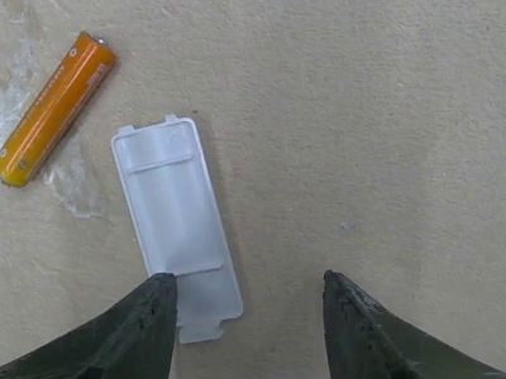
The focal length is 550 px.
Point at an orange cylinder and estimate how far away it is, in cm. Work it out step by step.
Location: (51, 116)
Opposite edges: (3, 181), (101, 44)
Size in pixels = sqrt((101 - 3)**2 + (181 - 44)**2) = 168 px
Real size ~ 4.4 cm
Depth = focal length * real size / size in pixels = 550 * 4.4 / 168 = 14.4 cm
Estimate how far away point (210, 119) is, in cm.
14.7
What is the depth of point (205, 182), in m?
0.15
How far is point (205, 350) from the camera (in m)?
0.16
